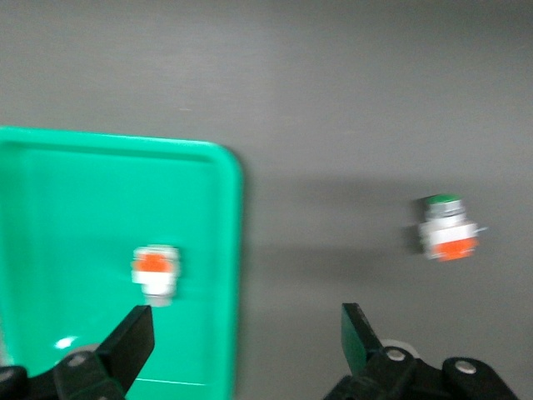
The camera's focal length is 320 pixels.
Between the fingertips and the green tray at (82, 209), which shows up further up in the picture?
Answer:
the green tray at (82, 209)
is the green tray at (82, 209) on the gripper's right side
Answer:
no
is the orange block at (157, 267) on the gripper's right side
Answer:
no
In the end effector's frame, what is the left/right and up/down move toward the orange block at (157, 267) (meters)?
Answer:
left: 0.106 m, down: 0.020 m
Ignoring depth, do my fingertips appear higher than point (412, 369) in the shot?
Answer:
yes
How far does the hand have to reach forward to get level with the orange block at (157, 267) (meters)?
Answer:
approximately 0.171 m
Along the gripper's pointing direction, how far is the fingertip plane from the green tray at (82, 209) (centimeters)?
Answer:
approximately 19.6 cm
